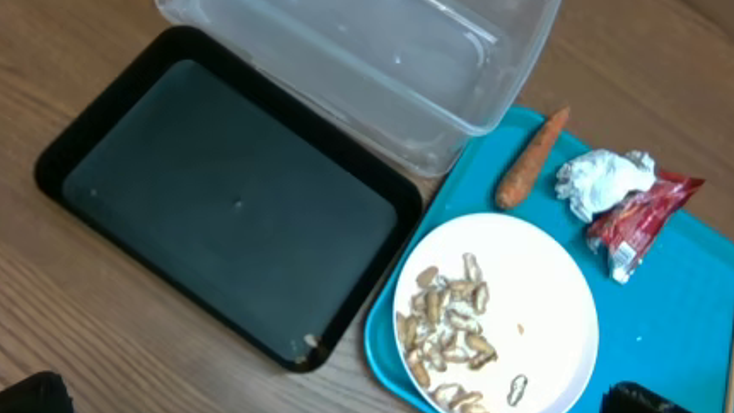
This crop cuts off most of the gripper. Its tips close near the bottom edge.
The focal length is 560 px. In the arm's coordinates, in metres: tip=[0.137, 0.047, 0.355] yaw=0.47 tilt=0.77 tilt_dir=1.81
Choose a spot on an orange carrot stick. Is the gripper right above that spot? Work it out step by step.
Orange carrot stick: at (516, 186)
Spot straight below the gripper: (235, 380)
Error right in the image ≈ 0.240 m
Error up in the image ≈ 0.170 m
Image right, in the arm's axes = (cos(yaw), sin(yaw)) = (cos(0.47), sin(0.47)) = (0.892, 0.453)
Image up, in the arm's axes = (-sin(yaw), cos(yaw)) = (-0.453, 0.892)
Move = error right × image right + error up × image up = 0.240 × (0.892, 0.453) + 0.170 × (-0.453, 0.892) = (0.137, 0.260) m
New position = tip + move = (0.137, 0.047) + (0.137, 0.260) = (0.274, 0.307) m
Distance to move = √(0.137² + 0.260²) = 0.294 m
Lined up (within 0.02 m)? 0.294 ≥ 0.02, so no
